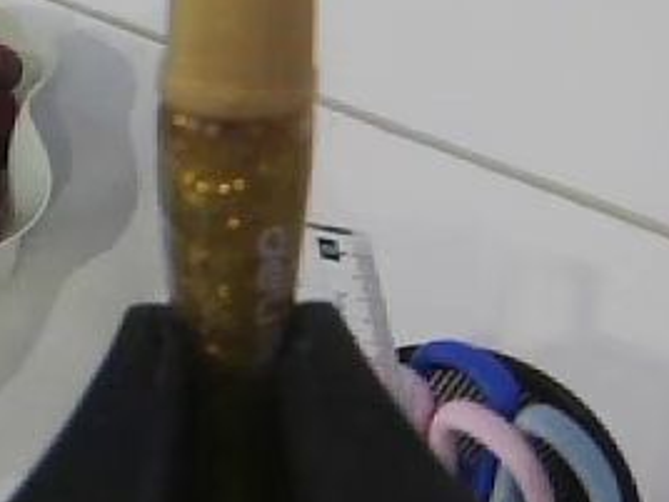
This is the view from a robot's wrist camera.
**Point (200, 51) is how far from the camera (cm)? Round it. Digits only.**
10

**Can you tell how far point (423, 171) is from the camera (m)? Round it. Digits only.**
0.44

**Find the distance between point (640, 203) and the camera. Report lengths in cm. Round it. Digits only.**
41

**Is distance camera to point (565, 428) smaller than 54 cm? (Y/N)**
Y

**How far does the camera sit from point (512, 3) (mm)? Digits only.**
477

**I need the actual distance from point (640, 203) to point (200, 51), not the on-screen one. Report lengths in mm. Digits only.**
327

